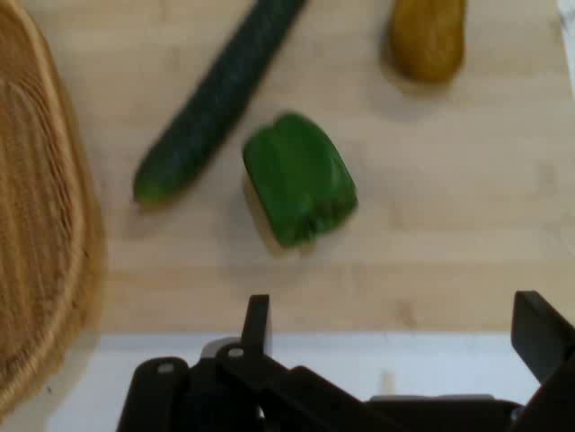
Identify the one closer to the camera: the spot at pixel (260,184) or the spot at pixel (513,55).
the spot at pixel (260,184)
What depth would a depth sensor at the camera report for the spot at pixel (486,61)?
around 43.3 centimetres
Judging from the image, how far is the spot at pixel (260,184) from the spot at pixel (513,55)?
around 23.2 centimetres
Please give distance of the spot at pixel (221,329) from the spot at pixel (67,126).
around 18.3 centimetres
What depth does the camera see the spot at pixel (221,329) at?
around 40.1 centimetres
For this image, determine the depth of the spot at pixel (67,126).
around 39.1 centimetres
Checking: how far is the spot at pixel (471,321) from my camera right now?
around 38.1 centimetres
